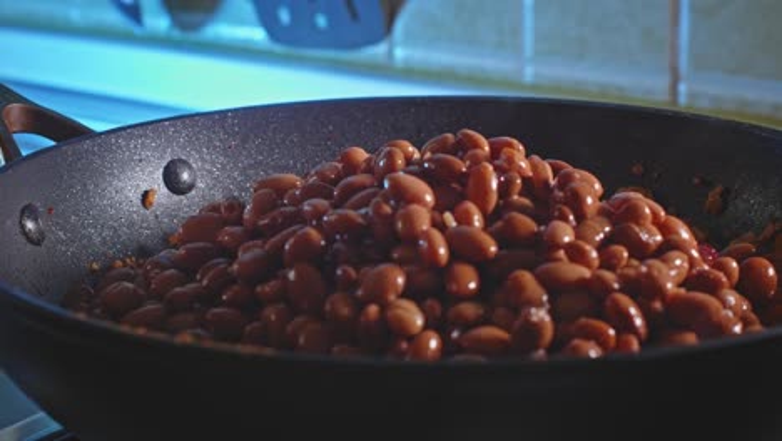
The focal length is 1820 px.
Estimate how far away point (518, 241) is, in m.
0.455
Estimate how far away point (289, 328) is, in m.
0.437
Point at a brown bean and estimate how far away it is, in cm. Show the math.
Location: (695, 313)
Edge pixels: (667, 301), (721, 324)
Size in pixels = √((721 − 667)² + (324 − 301)²) = 59 px
True size ≈ 1.4 cm
Depth = focal length × true size ÷ size in pixels = 1820 × 1.4 ÷ 59 = 43.2 cm
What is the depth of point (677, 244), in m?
0.467
